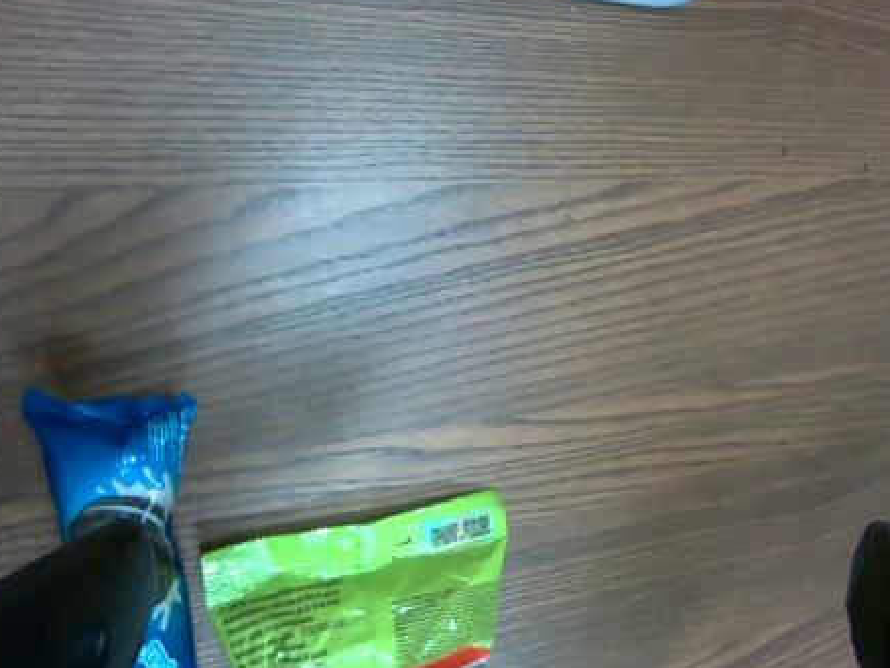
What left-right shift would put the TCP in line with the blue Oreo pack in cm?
left: 14.4 cm
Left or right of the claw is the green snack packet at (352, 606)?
left
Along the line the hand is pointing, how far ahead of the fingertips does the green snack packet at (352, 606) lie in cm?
about 14.3 cm
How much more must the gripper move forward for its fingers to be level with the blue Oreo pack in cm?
about 13.4 cm
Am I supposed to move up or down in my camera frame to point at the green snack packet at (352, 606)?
down
